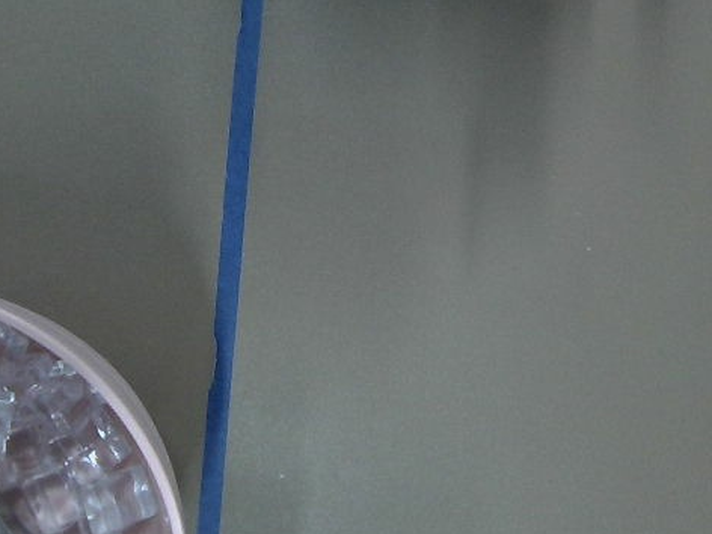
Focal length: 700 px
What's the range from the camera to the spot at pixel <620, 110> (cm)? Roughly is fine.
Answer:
~32 cm
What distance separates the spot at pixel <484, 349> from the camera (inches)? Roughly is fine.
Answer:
~13 in
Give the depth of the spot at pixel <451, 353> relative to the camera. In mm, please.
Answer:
~326 mm
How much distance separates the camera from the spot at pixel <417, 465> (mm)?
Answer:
~329 mm
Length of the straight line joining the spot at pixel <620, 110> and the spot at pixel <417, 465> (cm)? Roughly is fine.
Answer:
~19 cm
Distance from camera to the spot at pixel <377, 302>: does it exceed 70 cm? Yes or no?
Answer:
no
